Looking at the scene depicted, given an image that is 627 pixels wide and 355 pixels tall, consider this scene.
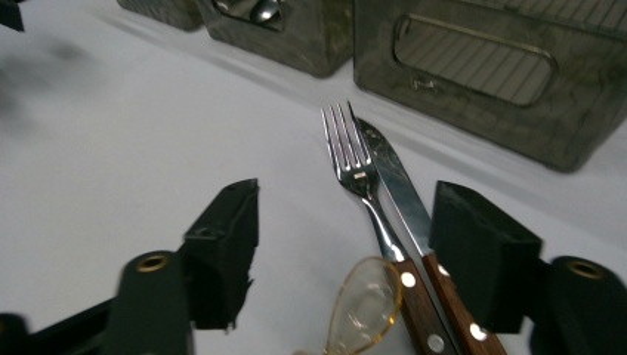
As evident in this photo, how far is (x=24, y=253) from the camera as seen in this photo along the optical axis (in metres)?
0.19

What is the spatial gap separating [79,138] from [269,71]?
6.23 inches

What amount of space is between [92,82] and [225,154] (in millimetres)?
183

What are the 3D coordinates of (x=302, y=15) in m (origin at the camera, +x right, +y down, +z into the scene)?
(-0.007, -0.110, 0.218)

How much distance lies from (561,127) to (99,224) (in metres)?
0.26

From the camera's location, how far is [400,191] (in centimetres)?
17.7

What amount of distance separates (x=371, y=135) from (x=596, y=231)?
0.403 feet

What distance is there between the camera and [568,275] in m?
0.06

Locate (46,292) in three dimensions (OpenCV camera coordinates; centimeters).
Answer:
(-14.4, 6.2, 17.3)

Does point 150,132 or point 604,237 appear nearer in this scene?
point 604,237

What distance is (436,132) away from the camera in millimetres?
202

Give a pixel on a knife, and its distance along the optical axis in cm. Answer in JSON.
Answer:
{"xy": [395, 184], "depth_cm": 18.0}

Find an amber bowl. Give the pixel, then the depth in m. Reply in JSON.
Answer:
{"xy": [365, 303], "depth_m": 0.146}

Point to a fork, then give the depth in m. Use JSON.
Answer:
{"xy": [348, 151], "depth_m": 0.202}

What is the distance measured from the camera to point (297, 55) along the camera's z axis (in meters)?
0.25

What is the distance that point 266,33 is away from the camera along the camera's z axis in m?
0.25

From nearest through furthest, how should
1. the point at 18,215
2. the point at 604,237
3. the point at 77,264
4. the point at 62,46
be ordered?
the point at 604,237
the point at 77,264
the point at 18,215
the point at 62,46

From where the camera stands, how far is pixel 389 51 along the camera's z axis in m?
0.20

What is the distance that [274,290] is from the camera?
156mm

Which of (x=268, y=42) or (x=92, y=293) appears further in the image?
(x=268, y=42)
